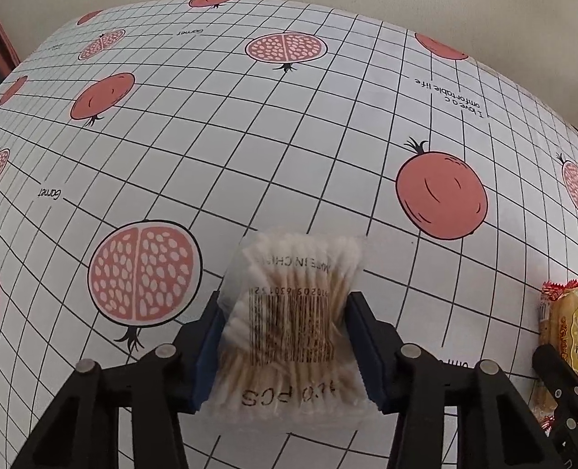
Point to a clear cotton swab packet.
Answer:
(293, 324)

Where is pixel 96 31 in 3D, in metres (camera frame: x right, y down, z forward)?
(-0.284, -0.297, 0.252)

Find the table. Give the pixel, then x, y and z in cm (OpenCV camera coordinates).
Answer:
(204, 151), at (-5.1, -5.0, 15.9)

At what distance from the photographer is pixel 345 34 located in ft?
0.71

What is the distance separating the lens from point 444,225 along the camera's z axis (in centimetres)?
14.3

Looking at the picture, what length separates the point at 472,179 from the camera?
0.15 meters

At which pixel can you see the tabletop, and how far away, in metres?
(240,151), 0.159 metres

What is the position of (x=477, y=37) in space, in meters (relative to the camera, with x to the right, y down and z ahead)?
(0.254, -0.261, 0.237)

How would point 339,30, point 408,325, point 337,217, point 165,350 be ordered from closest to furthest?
point 165,350 < point 408,325 < point 337,217 < point 339,30

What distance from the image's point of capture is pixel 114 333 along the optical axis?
4.64 inches

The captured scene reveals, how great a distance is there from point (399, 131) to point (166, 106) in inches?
6.57

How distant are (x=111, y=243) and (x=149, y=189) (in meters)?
0.04

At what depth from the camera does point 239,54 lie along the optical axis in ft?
0.65

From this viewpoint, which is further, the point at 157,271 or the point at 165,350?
the point at 157,271

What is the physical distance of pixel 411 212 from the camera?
145 mm

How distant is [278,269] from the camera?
3.85 inches

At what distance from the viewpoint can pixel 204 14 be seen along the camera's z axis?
0.785 ft

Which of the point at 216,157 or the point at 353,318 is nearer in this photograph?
the point at 353,318

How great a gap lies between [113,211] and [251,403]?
0.13 metres

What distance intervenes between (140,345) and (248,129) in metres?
0.14
